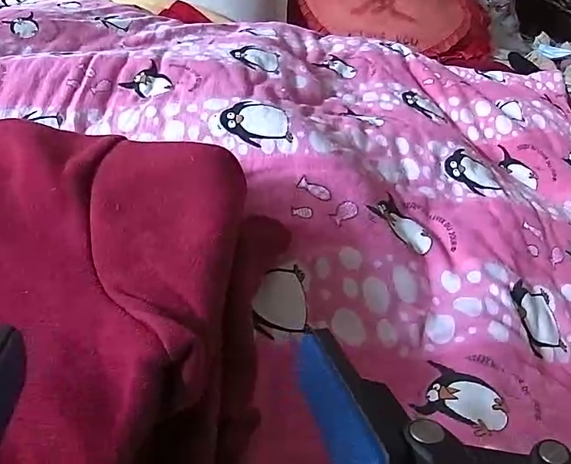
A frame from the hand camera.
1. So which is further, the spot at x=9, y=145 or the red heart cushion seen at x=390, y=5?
the red heart cushion seen at x=390, y=5
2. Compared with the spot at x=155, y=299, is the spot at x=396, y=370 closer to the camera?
no
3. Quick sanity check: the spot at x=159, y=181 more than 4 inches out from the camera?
yes
